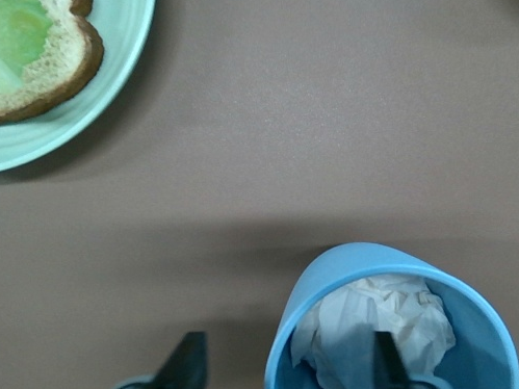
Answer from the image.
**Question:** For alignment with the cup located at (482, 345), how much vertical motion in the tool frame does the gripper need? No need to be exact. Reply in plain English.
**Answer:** 10 mm up in the tool frame.

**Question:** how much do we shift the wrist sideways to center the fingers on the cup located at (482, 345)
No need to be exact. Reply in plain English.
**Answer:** It comes to 71 mm to the right.

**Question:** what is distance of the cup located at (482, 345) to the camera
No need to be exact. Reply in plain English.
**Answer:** The camera is 145 mm from the cup located at (482, 345).

